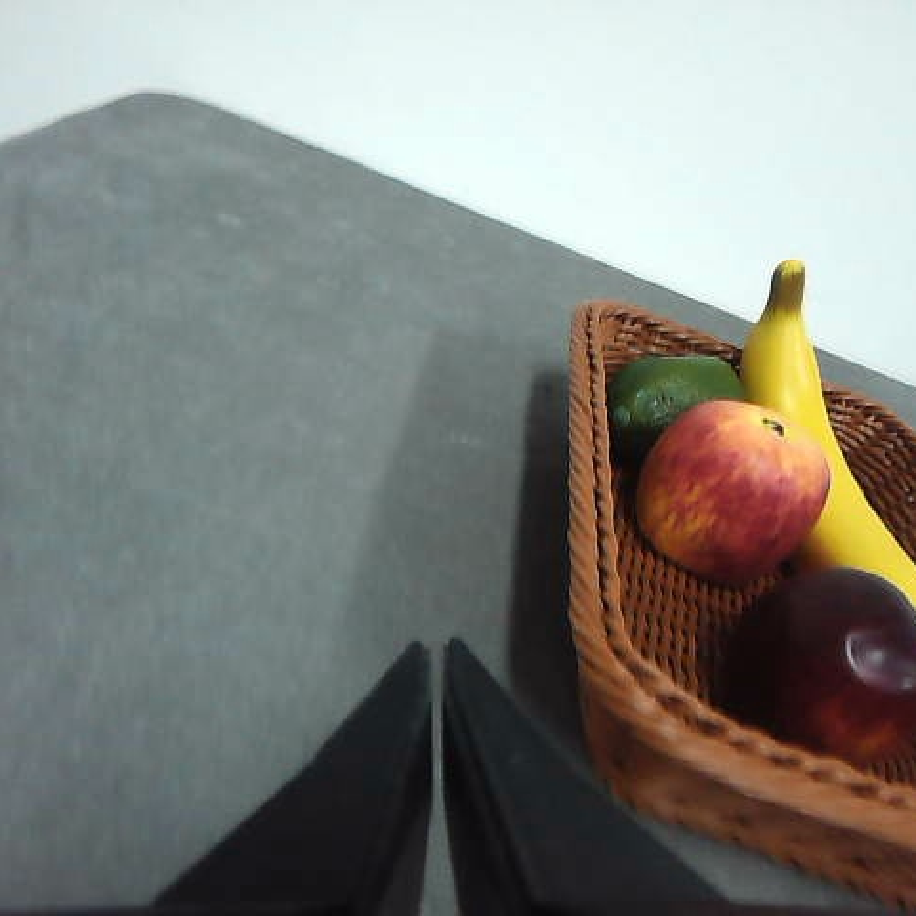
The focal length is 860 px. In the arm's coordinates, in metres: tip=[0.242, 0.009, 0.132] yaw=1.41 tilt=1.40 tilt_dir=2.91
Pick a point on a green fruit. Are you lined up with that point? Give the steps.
Green fruit: at (666, 392)
Going straight down, the gripper lands: below the image
Gap right in the image: about 0.126 m
Gap up in the image: about 0.260 m
Image right, in the arm's axes = (cos(yaw), sin(yaw)) = (cos(1.41), sin(1.41)) = (0.160, 0.987)
Image up, in the arm's axes = (-sin(yaw), cos(yaw)) = (-0.987, 0.160)
Move = gap right * image right + gap up * image up = 0.126 * (0.160, 0.987) + 0.260 * (-0.987, 0.160) = (-0.236, 0.166) m
Target = tip + move = (0.242, 0.009) + (-0.236, 0.166) = (0.006, 0.175) m
Distance to move = sqrt((-0.236)^2 + 0.166^2) = 0.289 m
Lined up (within 0.02 m)? 0.289 >= 0.02, so no
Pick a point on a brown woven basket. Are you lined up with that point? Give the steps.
Brown woven basket: at (729, 783)
Going straight down, the gripper lands: below the image
Gap right in the image: about 0.097 m
Gap up in the image: about 0.051 m
Image right, in the arm's axes = (cos(yaw), sin(yaw)) = (cos(1.41), sin(1.41)) = (0.160, 0.987)
Image up, in the arm's axes = (-sin(yaw), cos(yaw)) = (-0.987, 0.160)
Move = gap right * image right + gap up * image up = 0.097 * (0.160, 0.987) + 0.051 * (-0.987, 0.160) = (-0.035, 0.104) m
Target = tip + move = (0.242, 0.009) + (-0.035, 0.104) = (0.207, 0.113) m
Distance to move = sqrt((-0.035)^2 + 0.104^2) = 0.110 m
Lined up (within 0.02 m)? 0.110 >= 0.02, so no
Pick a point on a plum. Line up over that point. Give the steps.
Plum: at (842, 665)
Going straight down, the gripper lands: below the image
Gap right in the image: about 0.144 m
Gap up in the image: about 0.098 m
Image right, in the arm's axes = (cos(yaw), sin(yaw)) = (cos(1.41), sin(1.41)) = (0.160, 0.987)
Image up, in the arm's axes = (-sin(yaw), cos(yaw)) = (-0.987, 0.160)
Move = gap right * image right + gap up * image up = 0.144 * (0.160, 0.987) + 0.098 * (-0.987, 0.160) = (-0.074, 0.158) m
Target = tip + move = (0.242, 0.009) + (-0.074, 0.158) = (0.168, 0.167) m
Distance to move = sqrt((-0.074)^2 + 0.158^2) = 0.174 m
Lined up to begin with (within 0.02 m)? 0.174 >= 0.02, so no
